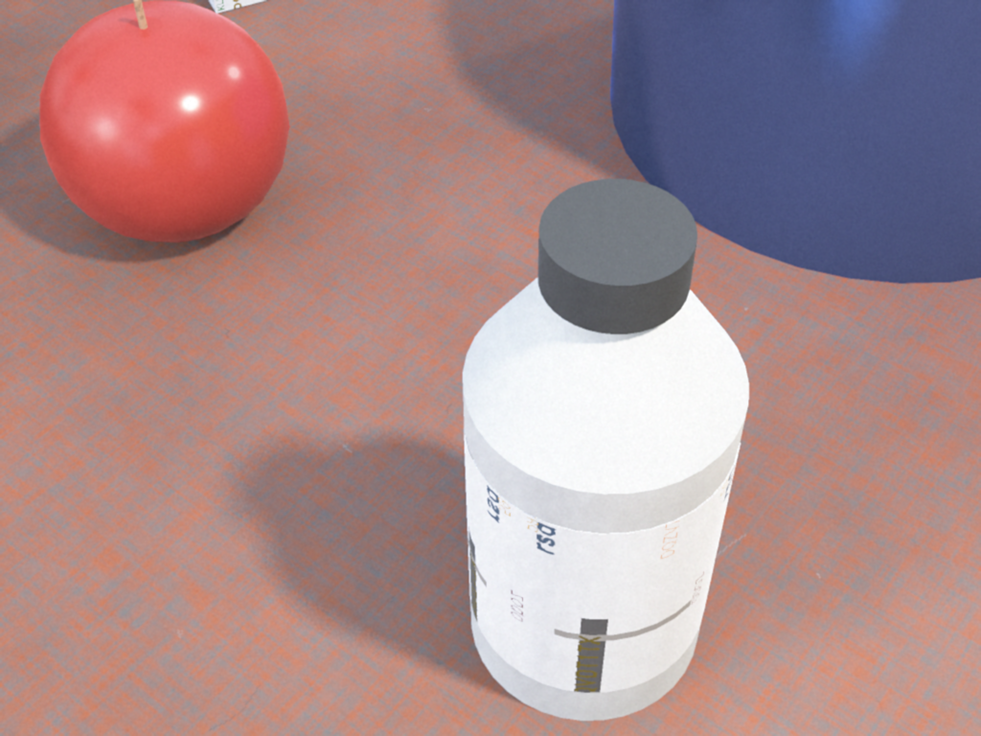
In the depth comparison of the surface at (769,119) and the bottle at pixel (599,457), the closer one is the bottle at pixel (599,457).
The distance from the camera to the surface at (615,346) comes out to 0.250 m.
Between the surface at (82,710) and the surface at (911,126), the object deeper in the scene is the surface at (911,126).
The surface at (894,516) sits 0.372 m from the camera.
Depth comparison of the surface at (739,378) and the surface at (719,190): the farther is the surface at (719,190).
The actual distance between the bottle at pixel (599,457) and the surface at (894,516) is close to 0.151 m.
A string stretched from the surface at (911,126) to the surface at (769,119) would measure 0.043 m.
